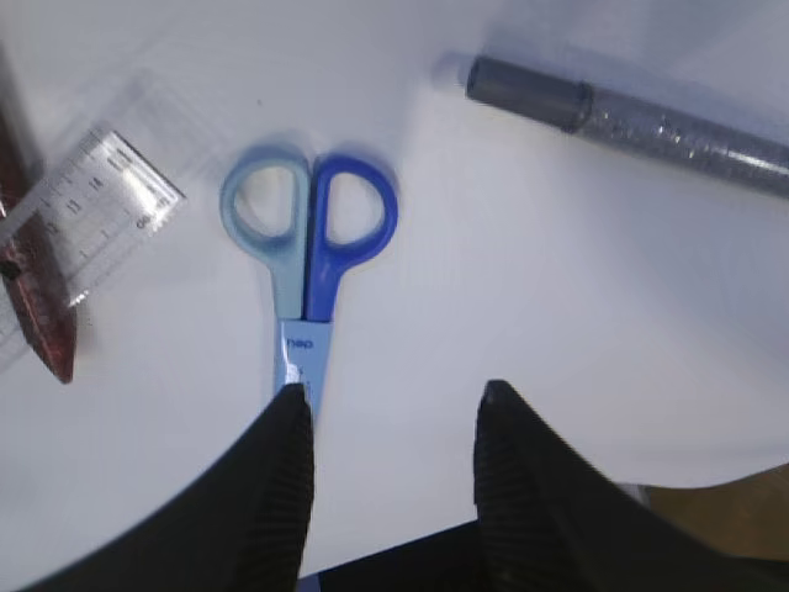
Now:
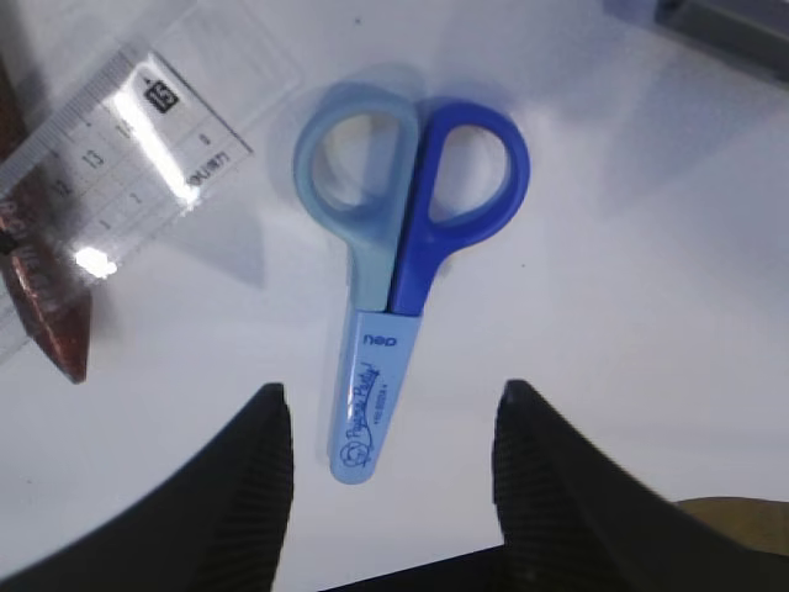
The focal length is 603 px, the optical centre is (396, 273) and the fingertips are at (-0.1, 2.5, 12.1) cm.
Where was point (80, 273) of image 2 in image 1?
[67, 293]
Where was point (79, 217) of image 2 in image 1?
[65, 250]
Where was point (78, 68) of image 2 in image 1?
[64, 145]
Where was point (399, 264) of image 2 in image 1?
[308, 281]
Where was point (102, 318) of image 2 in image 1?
[86, 333]
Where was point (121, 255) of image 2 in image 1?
[96, 278]
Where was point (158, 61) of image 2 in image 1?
[116, 136]
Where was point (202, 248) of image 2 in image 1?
[158, 274]
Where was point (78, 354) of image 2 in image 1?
[65, 359]
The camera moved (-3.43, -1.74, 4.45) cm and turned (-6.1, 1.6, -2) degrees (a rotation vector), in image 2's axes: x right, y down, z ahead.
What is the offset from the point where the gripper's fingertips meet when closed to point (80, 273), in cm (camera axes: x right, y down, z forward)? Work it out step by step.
In image 1: (67, 293)
Lens distortion: small
Without the rotation = (67, 293) rotated by (6.1, -1.6, 2) degrees = (44, 216)
Disparity in y = 216 − 273 = -57 px
Pixels from centre = 216 − 273 = -57 px
Depth = (focal length × move down − pixels from centre × move ahead) ÷ disparity = (603 × (-1.74) − (-57) × 4.45) ÷ (-57) = (-1049.22 − (-253.65)) ÷ (-57) = -795.57 ÷ (-57) = 14.0 cm
Right of the camera = (x − centre x) × depth ÷ focal length = (80 − 396) × 14.0 ÷ 603 = -7.3 cm
Down from the camera = (y − centre y) × depth ÷ focal length = (273 − 273) × 14.0 ÷ 603 = 0.0 cm
Offset = (right, down, depth) − fingertips = (-7.3, 0.0, 14.0) − (-0.1, 2.5, 12.1) = (-7.2, -2.5, 1.9) cm
If I closed now, would that point be between the fingertips? no
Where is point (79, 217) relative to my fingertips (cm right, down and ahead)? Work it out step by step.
In image 1: (65, 250)
Lens distortion: small
Without the rotation = (65, 250) rotated by (6.1, -1.6, 2) degrees = (41, 172)
Disparity in y = 172 − 217 = -45 px
Pixels from centre = 172 − 273 = -101 px
Depth = (focal length × move down − pixels from centre × move ahead) ÷ disparity = (603 × (-1.74) − (-101) × 4.45) ÷ (-45) = (-1049.22 − (-449.45)) ÷ (-45) = -599.77 ÷ (-45) = 13.3 cm
Right of the camera = (x − centre x) × depth ÷ focal length = (79 − 396) × 13.3 ÷ 603 = -7.0 cm
Down from the camera = (y − centre y) × depth ÷ focal length = (217 − 273) × 13.3 ÷ 603 = -1.2 cm
Offset = (right, down, depth) − fingertips = (-7.0, -1.2, 13.3) − (-0.1, 2.5, 12.1) = (-6.9, -3.7, 1.2) cm
If I closed now, would that point be between the fingertips? no
